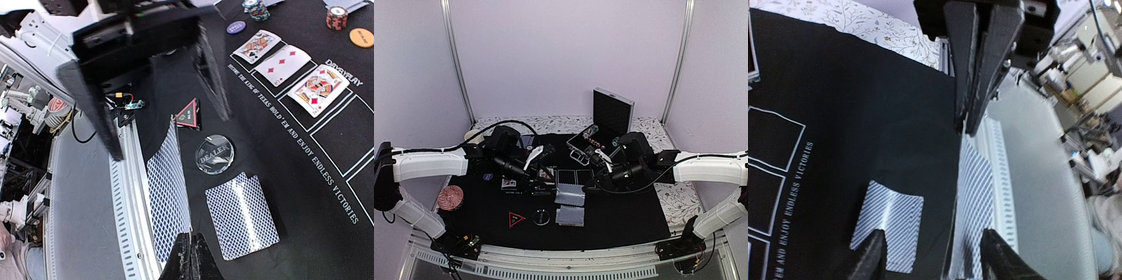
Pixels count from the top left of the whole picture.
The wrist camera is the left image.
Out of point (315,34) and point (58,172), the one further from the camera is point (58,172).
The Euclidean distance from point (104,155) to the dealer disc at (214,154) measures 0.303 m.
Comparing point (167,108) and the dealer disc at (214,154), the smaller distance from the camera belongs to the dealer disc at (214,154).
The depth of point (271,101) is 0.280 m.
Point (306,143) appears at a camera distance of 0.224 m.
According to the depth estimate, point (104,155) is 0.464 m from the camera.
